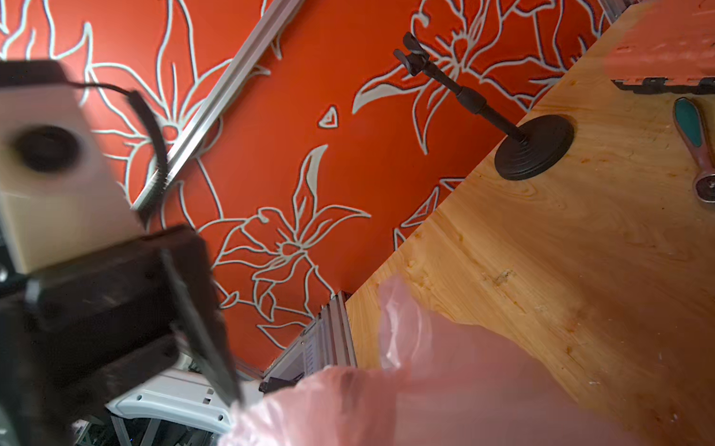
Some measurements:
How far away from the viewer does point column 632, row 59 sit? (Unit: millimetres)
405 millimetres
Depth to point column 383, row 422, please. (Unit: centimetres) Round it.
8 centimetres
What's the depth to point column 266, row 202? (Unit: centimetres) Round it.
62 centimetres
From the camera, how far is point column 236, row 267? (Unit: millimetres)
667 millimetres
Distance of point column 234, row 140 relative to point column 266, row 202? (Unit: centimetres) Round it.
12 centimetres
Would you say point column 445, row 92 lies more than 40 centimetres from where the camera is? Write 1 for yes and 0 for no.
1
